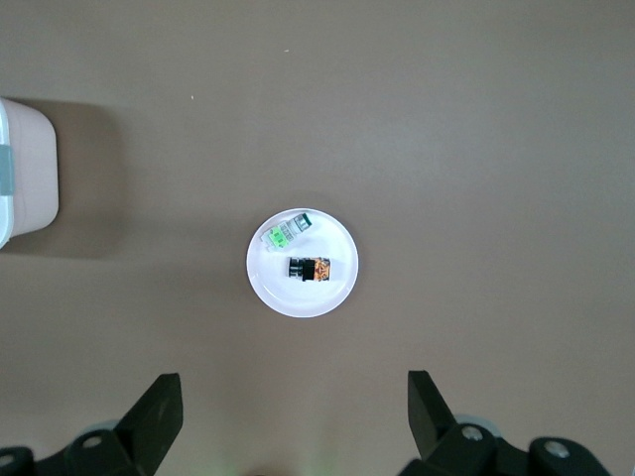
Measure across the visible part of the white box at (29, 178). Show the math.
Real span ≈ 18.6 cm
Opposite edges: (29, 107), (29, 231)
Span in the image = 231 − 107 = 124 px
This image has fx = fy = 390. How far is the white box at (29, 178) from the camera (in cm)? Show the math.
Depth = focal length × real span ÷ span in the image = 390 × 18.6 ÷ 124 = 58.5 cm
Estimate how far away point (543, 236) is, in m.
0.64
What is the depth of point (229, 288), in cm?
66.0
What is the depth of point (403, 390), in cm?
68.5
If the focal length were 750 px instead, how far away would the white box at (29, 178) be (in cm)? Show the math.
Depth = focal length × real span ÷ span in the image = 750 × 18.6 ÷ 124 = 112.5 cm
